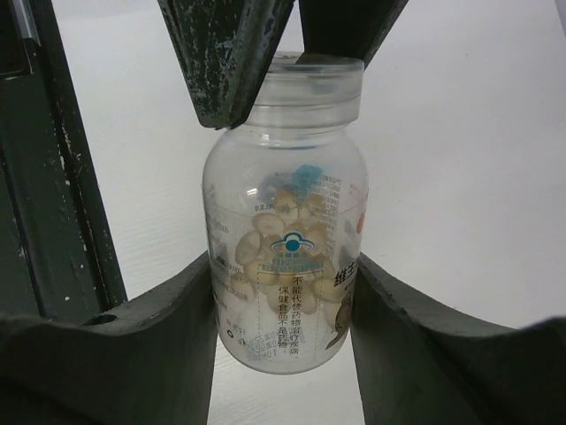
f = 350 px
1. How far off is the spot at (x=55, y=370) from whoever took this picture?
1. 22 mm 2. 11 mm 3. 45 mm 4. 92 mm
3
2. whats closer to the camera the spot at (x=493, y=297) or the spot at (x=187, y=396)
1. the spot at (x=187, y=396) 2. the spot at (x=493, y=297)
1
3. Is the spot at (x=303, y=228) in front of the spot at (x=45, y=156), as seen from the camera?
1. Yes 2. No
1
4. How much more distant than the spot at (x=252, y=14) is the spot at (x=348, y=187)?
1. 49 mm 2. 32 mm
2
